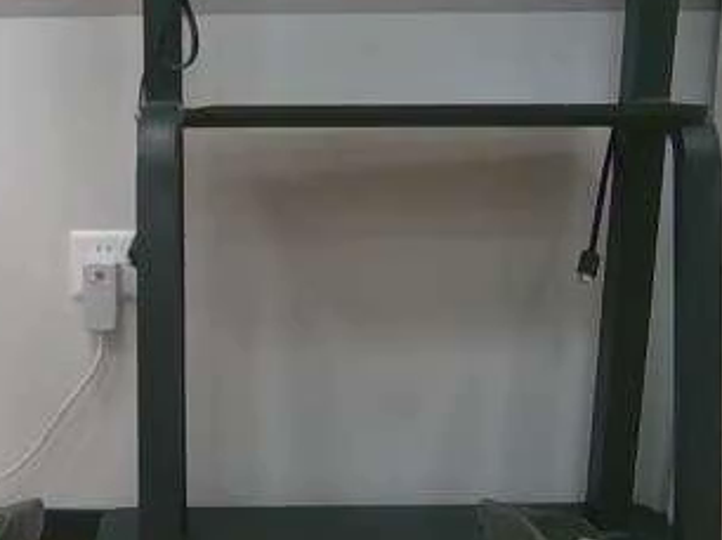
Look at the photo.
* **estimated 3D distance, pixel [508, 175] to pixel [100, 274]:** 20.3 in
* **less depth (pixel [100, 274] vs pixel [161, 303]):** Pixel [161, 303]
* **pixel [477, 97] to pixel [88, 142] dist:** 18.7 in
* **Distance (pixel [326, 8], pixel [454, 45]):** 6.2 in
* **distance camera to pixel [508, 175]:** 46.1 in
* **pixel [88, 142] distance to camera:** 43.3 in
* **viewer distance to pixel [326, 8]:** 43.7 in
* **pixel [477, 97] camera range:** 45.4 in
